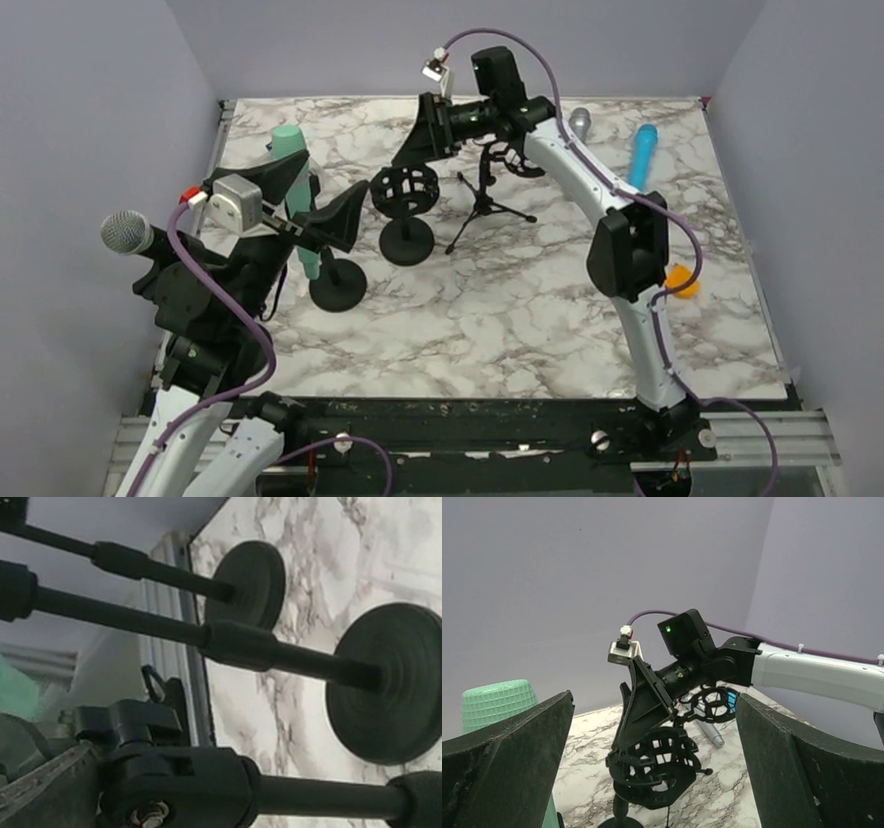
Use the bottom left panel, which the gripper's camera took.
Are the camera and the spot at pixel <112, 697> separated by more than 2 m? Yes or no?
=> no
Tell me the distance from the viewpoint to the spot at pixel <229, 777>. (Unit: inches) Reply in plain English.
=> From where the picture was taken, the spot at pixel <229, 777> is about 6.2 in away.
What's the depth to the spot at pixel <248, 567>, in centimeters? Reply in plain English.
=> Seen from the camera, the spot at pixel <248, 567> lies at a depth of 56.6 cm.
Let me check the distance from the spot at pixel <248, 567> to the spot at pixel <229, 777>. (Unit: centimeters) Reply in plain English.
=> The straight-line distance between the spot at pixel <248, 567> and the spot at pixel <229, 777> is 42.4 cm.
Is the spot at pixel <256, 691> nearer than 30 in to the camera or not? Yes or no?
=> yes
